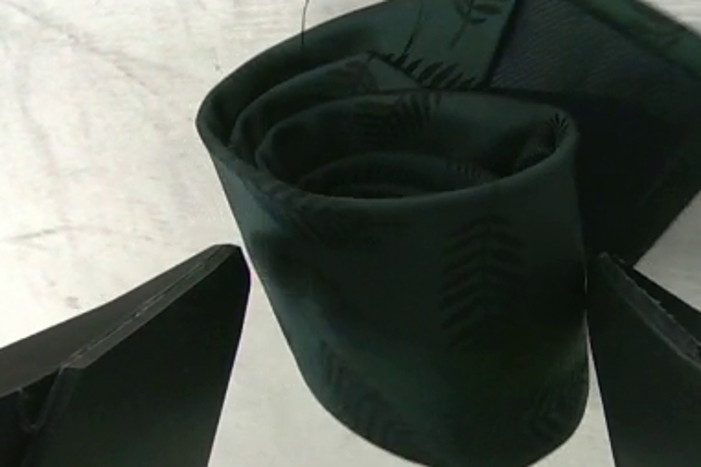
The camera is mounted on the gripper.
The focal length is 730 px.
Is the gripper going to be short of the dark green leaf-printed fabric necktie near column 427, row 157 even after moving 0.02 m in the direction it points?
Yes
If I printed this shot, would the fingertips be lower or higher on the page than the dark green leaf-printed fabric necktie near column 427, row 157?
Lower
